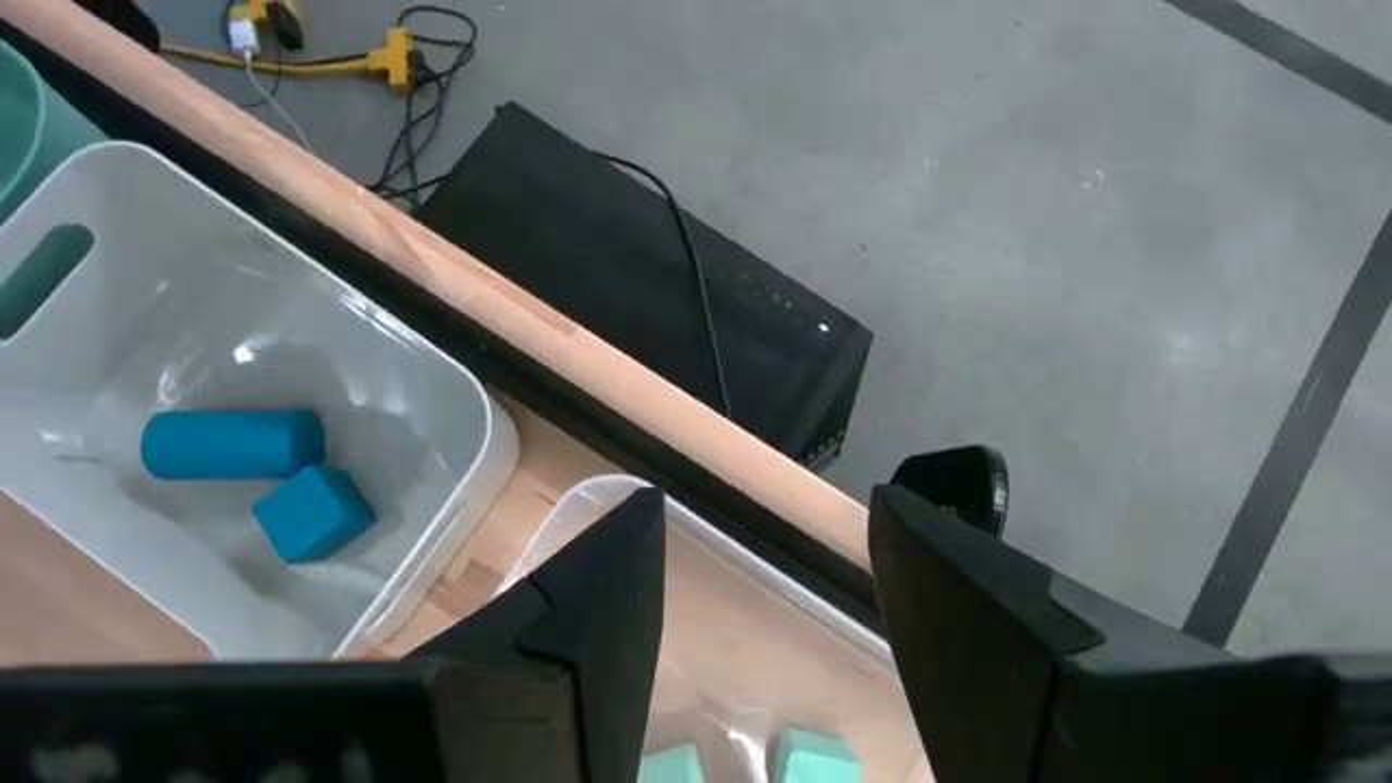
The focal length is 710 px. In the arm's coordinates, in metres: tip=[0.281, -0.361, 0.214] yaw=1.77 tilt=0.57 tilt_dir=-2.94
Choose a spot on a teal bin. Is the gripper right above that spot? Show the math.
Teal bin: pixel (46, 131)
Spot straight below the gripper: (736, 537)
Gap right in the image ≈ -0.266 m
Gap up in the image ≈ 0.152 m
Image right, in the arm's axes = (cos(yaw), sin(yaw)) = (cos(1.77), sin(1.77)) = (-0.198, 0.980)
Image up, in the arm's axes = (-sin(yaw), cos(yaw)) = (-0.980, -0.198)
Move = gap right × image right + gap up × image up = -0.266 × (-0.198, 0.980) + 0.152 × (-0.980, -0.198) = (-0.096, -0.291) m
Goal = tip + move = (0.281, -0.361) + (-0.096, -0.291) = (0.185, -0.652) m
Length of the move = √((-0.096)² + (-0.291)²) = 0.306 m
Lined up (within 0.02 m)? 0.306 ≥ 0.02, so no
